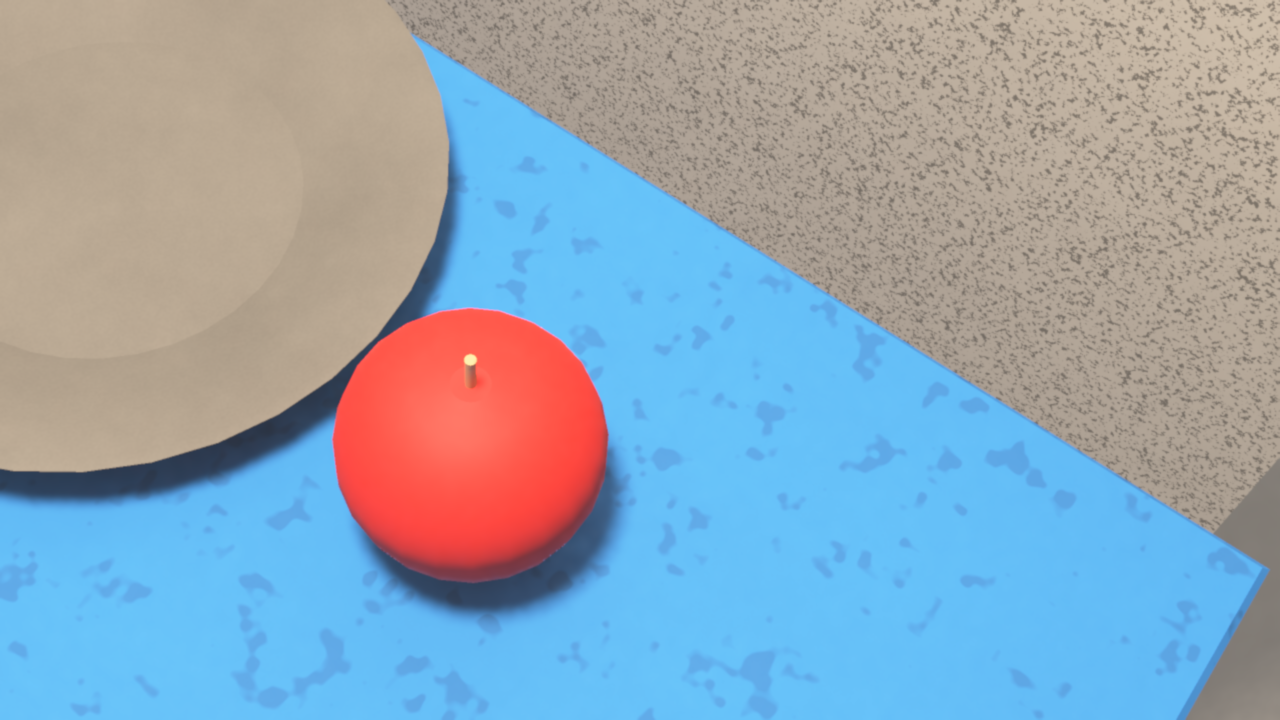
[INFO] distance pixel (328, 435) to pixel (82, 262) (millimetres): 77
[INFO] pixel (505, 318) depth from viewpoint (millimetres): 388
[INFO] range pixel (224, 94) to pixel (1066, 248) (millimetres): 332
[INFO] straight-line distance pixel (394, 0) to pixel (345, 461) (millimetres): 484
[INFO] closest to lens, pixel (1066, 248) or pixel (345, 461): pixel (345, 461)
